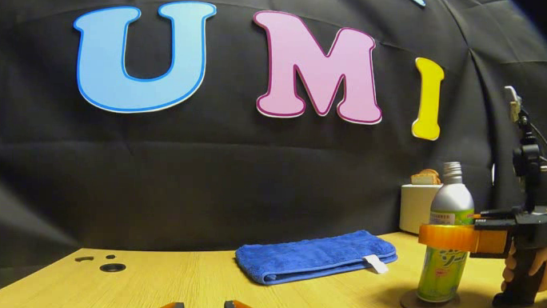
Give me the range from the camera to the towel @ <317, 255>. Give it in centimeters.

About 49.4cm.

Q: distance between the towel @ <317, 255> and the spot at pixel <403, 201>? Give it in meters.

About 0.461m.

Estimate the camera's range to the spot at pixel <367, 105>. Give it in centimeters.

About 67.8cm.

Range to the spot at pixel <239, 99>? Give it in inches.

About 22.1in.

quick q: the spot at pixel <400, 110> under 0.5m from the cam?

Nope.

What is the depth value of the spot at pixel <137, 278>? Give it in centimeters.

About 35.9cm.

